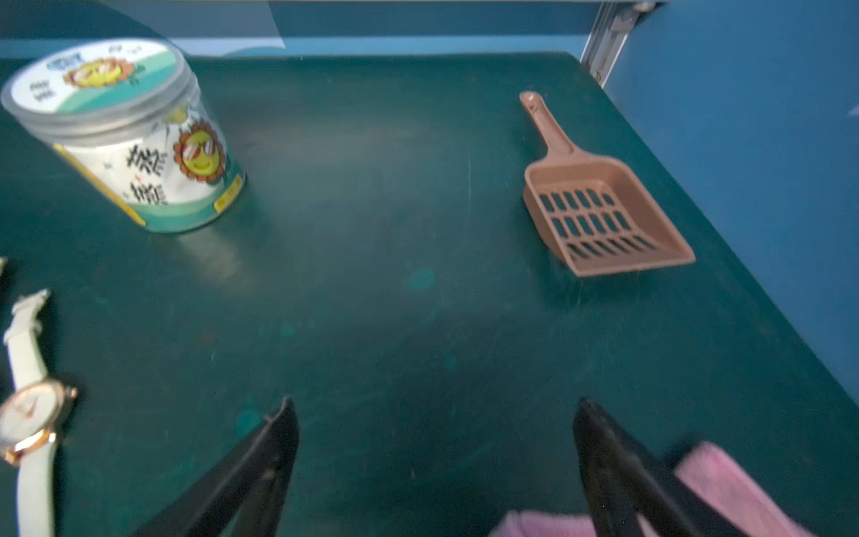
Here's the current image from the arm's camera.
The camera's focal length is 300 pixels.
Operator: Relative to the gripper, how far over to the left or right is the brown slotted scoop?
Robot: From here, 5.2in to the right.
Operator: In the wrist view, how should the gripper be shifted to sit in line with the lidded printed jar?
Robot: Approximately 6.9in to the left and 2.6in up.
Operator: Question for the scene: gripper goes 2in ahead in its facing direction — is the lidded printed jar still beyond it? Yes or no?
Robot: Yes.
